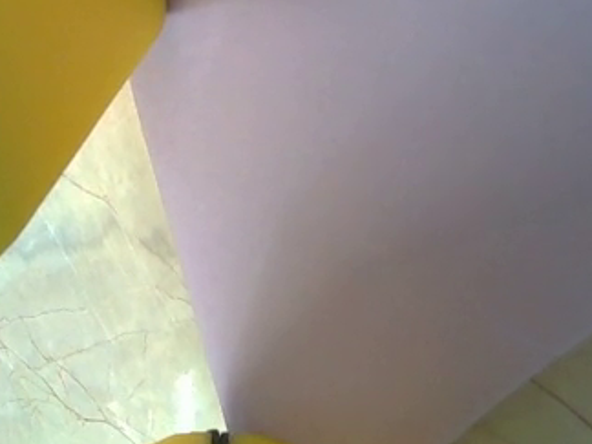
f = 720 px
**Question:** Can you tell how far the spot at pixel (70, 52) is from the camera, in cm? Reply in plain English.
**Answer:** From where the picture was taken, the spot at pixel (70, 52) is about 5.7 centimetres away.

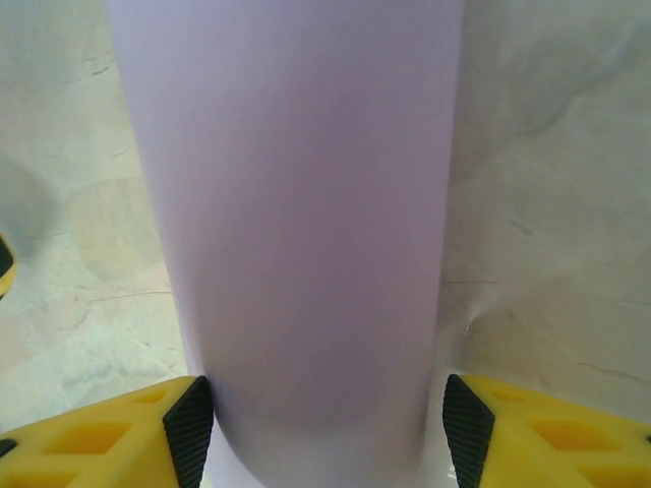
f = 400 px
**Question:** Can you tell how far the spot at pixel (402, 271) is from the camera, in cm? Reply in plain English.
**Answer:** From where the picture was taken, the spot at pixel (402, 271) is about 8.0 centimetres away.

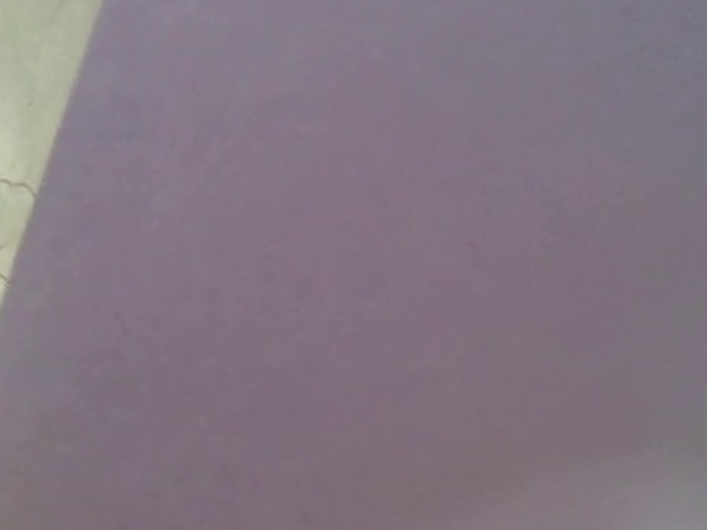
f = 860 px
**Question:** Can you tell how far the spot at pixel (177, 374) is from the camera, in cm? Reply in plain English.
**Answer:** From where the picture was taken, the spot at pixel (177, 374) is about 8.9 centimetres away.

